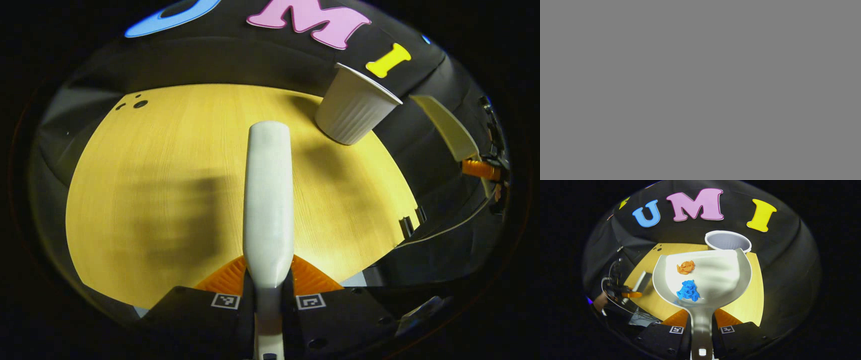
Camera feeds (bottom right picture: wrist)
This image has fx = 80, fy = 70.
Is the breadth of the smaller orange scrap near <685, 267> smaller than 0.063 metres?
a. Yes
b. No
a
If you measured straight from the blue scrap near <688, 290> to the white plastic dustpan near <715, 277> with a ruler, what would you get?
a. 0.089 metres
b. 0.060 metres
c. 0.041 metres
b
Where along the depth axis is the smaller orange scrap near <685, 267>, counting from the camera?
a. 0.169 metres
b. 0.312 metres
a
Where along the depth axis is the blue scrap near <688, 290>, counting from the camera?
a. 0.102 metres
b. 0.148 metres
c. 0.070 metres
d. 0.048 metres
b
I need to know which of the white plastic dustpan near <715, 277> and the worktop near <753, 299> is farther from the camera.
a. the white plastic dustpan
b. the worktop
b
